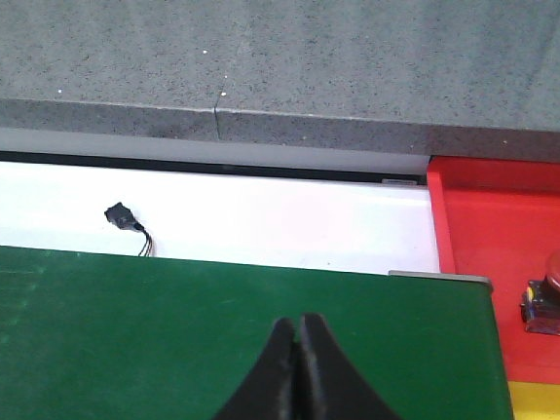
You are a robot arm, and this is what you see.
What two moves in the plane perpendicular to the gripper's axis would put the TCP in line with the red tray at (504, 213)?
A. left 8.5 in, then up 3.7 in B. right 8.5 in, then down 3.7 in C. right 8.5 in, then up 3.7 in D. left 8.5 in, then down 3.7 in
B. right 8.5 in, then down 3.7 in
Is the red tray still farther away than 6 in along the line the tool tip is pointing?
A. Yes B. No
A. Yes
